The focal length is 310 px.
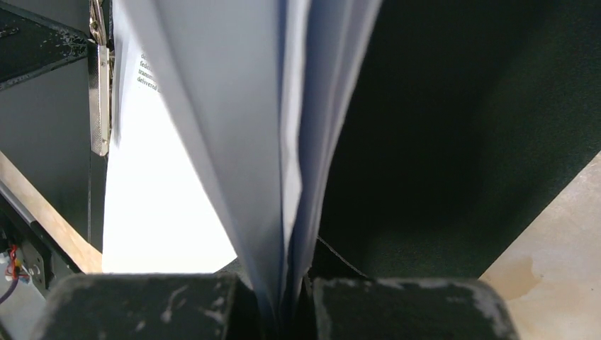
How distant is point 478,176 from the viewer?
0.11 metres

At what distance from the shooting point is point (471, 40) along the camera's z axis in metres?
0.10

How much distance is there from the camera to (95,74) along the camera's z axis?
0.19 meters

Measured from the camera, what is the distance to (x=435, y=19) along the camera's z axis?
100mm

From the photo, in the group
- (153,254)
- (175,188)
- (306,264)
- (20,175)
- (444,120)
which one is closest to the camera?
(306,264)

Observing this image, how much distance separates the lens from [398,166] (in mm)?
121

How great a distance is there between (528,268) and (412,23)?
0.313 feet

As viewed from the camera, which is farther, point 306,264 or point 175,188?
point 175,188

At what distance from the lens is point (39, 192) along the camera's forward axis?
1.060ft

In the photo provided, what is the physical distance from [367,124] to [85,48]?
0.18 m

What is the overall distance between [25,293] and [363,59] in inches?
22.06

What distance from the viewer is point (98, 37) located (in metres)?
0.18

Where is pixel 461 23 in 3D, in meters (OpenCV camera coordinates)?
(0.051, -0.048, 0.097)

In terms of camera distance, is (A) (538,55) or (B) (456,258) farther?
(B) (456,258)

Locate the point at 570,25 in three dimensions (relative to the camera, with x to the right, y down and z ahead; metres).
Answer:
(0.075, -0.041, 0.085)

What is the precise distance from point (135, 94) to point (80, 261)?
0.806 ft

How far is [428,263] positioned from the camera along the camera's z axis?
12.7 cm
